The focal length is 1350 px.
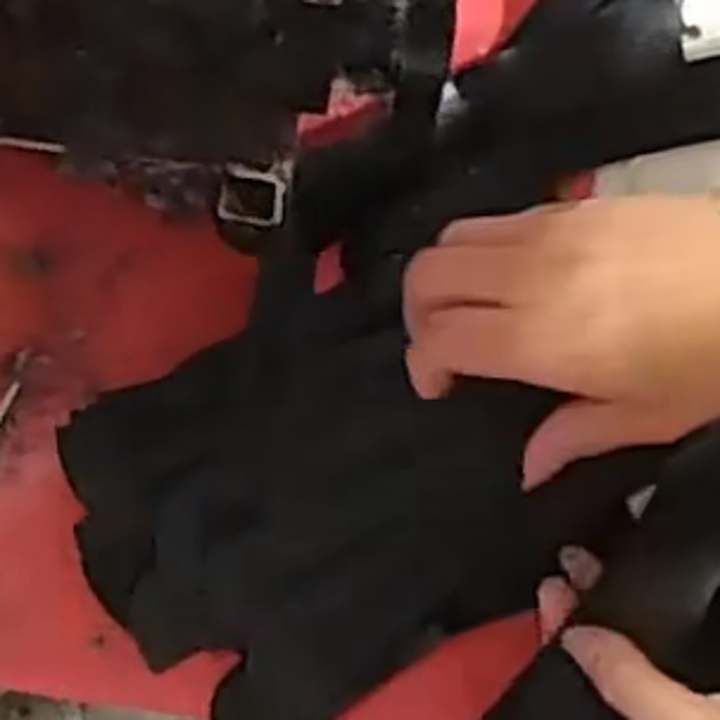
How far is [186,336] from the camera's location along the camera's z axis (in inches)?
19.91

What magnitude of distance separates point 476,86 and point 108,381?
0.18 m

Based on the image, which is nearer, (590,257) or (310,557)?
(590,257)

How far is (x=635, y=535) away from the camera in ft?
1.59

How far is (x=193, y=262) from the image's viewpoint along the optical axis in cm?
51.1

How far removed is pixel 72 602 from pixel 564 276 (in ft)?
0.68

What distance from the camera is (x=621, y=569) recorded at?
18.87 inches

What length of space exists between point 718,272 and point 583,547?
0.12m

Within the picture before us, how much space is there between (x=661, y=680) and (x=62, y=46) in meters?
0.27

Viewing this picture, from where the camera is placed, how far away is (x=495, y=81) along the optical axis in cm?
52.6

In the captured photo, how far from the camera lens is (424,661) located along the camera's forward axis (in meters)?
0.49

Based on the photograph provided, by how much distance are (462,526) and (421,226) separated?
118mm

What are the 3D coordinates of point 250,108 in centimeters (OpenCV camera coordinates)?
(-3.3, -7.7, 40.7)

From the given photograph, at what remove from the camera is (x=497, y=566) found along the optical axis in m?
0.48

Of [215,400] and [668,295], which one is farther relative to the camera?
[215,400]

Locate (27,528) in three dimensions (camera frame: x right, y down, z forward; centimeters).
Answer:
(-12.0, 6.1, 47.8)

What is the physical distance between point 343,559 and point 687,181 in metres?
0.21

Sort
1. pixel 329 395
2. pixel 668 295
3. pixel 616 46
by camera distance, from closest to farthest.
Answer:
pixel 668 295
pixel 329 395
pixel 616 46

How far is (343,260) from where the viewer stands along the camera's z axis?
1.696ft

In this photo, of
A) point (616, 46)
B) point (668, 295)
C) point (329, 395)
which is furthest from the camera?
point (616, 46)

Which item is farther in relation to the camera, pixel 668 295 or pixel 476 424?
pixel 476 424

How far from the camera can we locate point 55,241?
1.669 ft

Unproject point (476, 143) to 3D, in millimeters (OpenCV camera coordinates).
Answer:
(45, -83, 525)
